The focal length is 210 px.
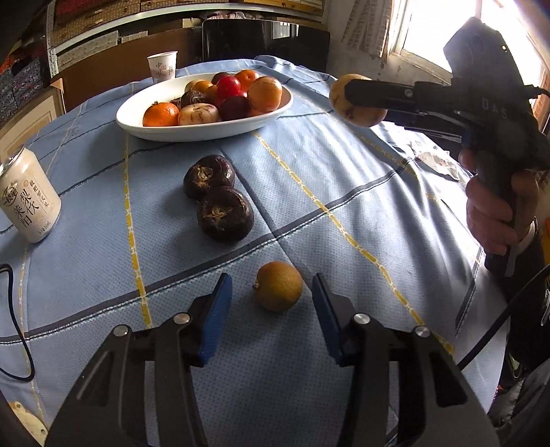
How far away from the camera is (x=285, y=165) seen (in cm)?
21.2

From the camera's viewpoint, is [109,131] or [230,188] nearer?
[230,188]

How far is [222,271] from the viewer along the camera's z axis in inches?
5.35

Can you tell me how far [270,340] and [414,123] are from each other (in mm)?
217

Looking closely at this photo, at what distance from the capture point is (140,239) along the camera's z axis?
0.462ft

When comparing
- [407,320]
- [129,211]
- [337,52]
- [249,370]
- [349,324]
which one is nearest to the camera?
[349,324]

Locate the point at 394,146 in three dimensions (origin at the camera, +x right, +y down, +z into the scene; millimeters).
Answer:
(184, -121, 264)

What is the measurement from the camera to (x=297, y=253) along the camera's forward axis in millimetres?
151

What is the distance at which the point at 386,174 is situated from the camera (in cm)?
23.2

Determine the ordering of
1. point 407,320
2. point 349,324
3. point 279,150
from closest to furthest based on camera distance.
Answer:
1. point 349,324
2. point 407,320
3. point 279,150

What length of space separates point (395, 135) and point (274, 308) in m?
0.358

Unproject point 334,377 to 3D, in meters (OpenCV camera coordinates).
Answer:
(0.037, 0.089, 0.097)

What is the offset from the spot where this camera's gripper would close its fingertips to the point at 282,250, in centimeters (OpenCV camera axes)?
(0.8, -1.7, 2.0)

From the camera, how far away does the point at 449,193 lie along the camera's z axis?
0.776 feet

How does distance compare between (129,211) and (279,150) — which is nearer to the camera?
(129,211)

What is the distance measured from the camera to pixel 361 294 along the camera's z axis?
133 mm

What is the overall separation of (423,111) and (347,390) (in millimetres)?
168

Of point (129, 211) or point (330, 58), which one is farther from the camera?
point (330, 58)

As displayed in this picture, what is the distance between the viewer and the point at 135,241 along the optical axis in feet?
0.456

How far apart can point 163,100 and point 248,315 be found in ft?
1.170

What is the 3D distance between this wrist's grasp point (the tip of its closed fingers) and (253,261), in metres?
0.021

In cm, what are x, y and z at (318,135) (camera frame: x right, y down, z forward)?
(6.3, -12.2, 26.2)

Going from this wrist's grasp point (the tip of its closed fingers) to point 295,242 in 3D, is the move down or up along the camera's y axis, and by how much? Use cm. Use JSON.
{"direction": "up", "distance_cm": 2.3}

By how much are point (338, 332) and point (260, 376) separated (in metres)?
0.060

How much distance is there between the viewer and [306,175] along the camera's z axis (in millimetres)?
207

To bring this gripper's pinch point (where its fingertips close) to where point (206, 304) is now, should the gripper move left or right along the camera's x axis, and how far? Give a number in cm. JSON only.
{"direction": "left", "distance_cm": 2.9}

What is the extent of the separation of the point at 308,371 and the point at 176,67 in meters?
1.410
